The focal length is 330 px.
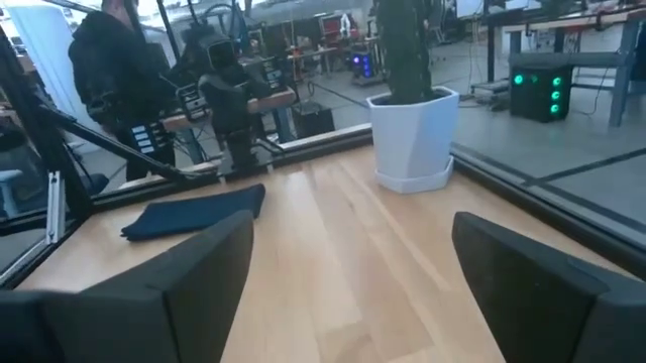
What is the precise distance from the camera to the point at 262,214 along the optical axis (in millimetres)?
545

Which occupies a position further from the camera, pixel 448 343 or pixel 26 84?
pixel 26 84

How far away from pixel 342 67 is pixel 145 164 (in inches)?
148.27

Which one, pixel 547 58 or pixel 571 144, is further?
pixel 547 58

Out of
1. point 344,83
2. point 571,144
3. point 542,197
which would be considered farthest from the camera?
point 344,83

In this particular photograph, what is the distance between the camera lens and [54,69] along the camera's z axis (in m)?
2.62

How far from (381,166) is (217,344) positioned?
1.533 feet

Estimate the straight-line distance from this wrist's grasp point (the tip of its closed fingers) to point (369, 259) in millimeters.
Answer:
288

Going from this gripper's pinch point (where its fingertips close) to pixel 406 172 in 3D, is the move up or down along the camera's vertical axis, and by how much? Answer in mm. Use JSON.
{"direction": "up", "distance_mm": 33}

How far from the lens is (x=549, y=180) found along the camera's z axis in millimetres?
1986

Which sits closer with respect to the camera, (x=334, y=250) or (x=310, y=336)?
(x=310, y=336)

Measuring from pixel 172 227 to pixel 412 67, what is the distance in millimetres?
447

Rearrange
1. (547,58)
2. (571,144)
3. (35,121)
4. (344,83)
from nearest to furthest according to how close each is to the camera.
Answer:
(35,121) < (571,144) < (547,58) < (344,83)

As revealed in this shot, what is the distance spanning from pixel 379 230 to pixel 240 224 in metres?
0.35

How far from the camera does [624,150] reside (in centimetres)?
211.6

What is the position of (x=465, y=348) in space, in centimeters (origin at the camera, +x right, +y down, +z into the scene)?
(11.3, 13.1, 25.9)

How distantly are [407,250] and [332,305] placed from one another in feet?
0.37

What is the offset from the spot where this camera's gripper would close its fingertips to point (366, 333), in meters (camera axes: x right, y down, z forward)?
(0.028, 0.115, 0.181)

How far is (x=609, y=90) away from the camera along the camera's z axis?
2996 millimetres

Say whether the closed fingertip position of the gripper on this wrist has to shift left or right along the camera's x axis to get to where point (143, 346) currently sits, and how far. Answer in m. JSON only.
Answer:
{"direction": "left", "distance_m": 0.042}

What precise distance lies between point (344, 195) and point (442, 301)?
0.27 m

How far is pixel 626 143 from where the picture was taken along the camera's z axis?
2.19 meters

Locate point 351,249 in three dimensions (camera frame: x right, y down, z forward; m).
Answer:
(0.036, 0.083, 0.409)

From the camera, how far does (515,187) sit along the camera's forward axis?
0.43 m

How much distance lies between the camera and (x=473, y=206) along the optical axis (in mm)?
442

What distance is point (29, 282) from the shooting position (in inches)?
19.16

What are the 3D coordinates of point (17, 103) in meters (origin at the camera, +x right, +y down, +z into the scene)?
(-0.553, -0.143, 0.591)
